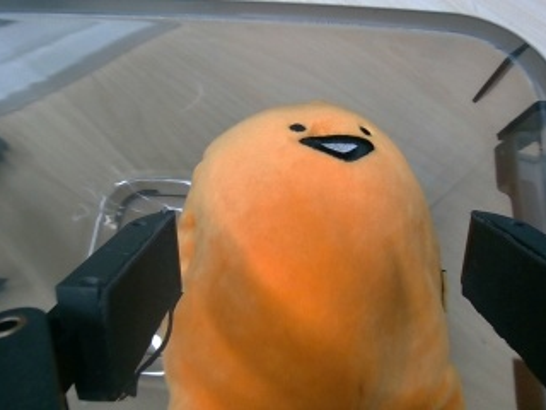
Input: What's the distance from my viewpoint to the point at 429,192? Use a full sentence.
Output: Relative to the camera, the point at 429,192 sits at a depth of 24.0 centimetres.
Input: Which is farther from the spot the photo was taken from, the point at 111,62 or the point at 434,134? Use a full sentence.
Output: In terms of distance to the camera, between the point at 111,62 and the point at 434,134 the larger belongs to the point at 111,62.
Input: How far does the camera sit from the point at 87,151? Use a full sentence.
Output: In this image, the depth of the point at 87,151 is roughly 26.9 centimetres.
